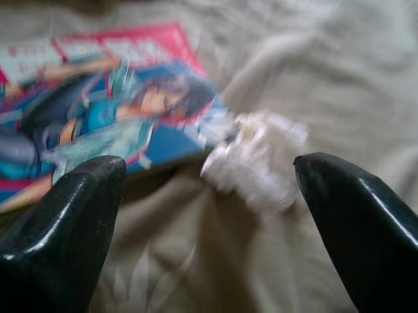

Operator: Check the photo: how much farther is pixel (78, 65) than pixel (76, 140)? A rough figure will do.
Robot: About 4 cm
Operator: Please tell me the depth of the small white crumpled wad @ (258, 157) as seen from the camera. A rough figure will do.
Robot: About 16 cm
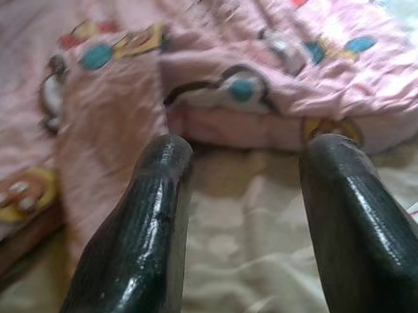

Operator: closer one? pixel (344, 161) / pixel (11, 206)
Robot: Pixel (344, 161)
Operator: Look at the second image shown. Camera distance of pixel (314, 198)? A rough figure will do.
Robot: About 9 cm
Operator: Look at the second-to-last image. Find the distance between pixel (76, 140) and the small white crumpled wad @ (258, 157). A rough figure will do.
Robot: About 12 cm
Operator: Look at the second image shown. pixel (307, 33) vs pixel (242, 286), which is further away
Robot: Pixel (307, 33)
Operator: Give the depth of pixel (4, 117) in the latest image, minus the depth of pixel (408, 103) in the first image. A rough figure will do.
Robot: 25 cm
